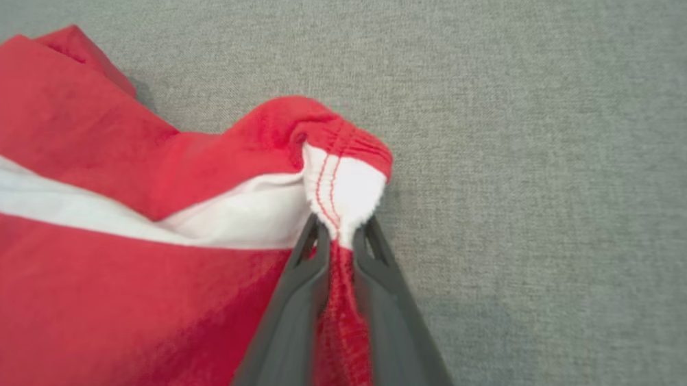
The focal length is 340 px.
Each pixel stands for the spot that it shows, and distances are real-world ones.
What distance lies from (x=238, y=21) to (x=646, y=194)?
190 mm

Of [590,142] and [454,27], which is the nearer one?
[590,142]

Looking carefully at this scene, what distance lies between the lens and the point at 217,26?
0.173 m

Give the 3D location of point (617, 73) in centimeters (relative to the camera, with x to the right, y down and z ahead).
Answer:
(10.6, -4.7, 13.2)

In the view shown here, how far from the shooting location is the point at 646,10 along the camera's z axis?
141 millimetres

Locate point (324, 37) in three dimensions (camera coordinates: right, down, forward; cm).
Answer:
(-0.9, -7.4, 15.9)

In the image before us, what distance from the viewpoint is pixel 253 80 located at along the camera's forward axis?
15.5 cm

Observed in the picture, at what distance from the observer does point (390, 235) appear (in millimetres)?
122

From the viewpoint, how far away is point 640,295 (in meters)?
0.106

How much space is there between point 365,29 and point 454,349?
13.8cm

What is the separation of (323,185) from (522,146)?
0.079 m

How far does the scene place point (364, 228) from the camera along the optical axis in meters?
0.092

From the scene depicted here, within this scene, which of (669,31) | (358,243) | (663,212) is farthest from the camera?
(669,31)

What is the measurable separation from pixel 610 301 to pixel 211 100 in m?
0.171

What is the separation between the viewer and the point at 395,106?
0.457 feet

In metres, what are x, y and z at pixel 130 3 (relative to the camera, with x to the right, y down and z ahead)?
(-0.130, -0.116, 0.195)

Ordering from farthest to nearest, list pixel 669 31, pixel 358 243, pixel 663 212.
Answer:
pixel 669 31 → pixel 663 212 → pixel 358 243

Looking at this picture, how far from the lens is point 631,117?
12.5 cm

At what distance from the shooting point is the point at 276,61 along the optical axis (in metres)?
0.157

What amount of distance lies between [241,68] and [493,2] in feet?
0.393

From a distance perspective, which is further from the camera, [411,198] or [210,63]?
[210,63]

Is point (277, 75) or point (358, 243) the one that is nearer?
point (358, 243)

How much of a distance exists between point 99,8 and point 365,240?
23.3cm
